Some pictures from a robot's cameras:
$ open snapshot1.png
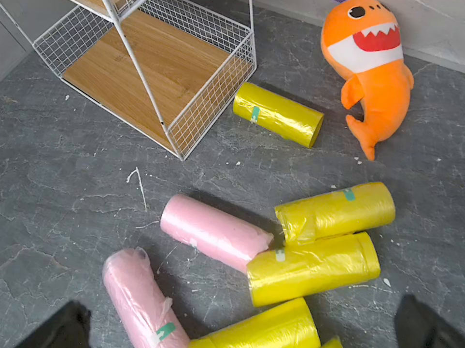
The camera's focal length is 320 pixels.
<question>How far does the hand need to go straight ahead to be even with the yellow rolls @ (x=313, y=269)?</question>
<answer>Still 190mm.</answer>
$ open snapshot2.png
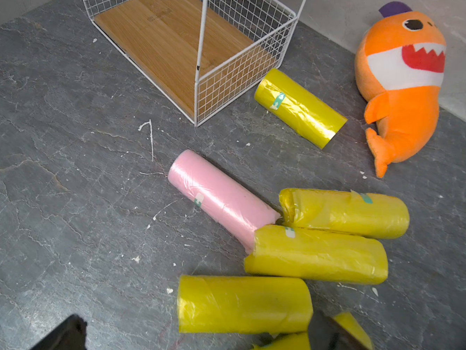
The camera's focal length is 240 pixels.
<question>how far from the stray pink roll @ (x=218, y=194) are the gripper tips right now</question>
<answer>roughly 186mm</answer>
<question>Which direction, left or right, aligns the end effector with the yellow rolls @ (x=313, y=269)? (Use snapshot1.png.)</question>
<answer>I'd say right.</answer>
